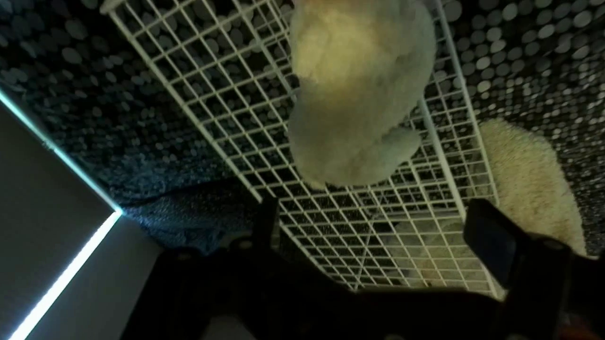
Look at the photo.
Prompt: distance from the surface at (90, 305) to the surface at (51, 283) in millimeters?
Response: Straight line: 152 millimetres.

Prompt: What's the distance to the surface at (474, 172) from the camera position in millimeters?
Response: Close to 697 millimetres.

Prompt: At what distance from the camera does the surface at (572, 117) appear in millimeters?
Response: 609 millimetres, roughly.

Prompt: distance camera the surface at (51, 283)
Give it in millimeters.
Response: The camera is 1072 millimetres from the surface at (51, 283).

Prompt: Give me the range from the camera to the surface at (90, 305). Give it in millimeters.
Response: 1163 millimetres.

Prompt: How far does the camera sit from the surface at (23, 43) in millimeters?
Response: Around 846 millimetres.

